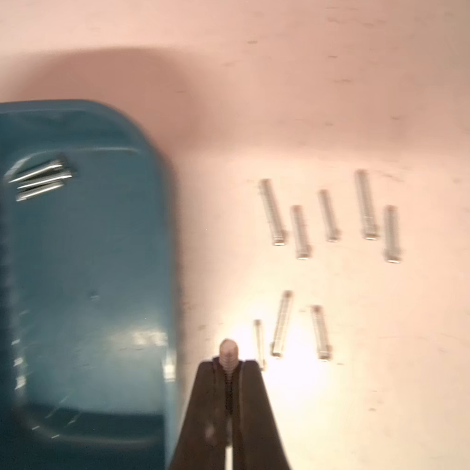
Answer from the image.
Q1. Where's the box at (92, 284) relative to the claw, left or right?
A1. Going by the photo, left.

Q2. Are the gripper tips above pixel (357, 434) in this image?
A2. Yes.

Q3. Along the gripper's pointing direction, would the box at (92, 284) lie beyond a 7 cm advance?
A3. Yes

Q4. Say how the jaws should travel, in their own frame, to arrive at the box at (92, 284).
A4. You'd move 11.4 cm to the left, 7.4 cm down and 12.6 cm forward.

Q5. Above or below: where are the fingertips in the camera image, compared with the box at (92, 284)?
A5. In the camera image, the fingertips are below the box at (92, 284).

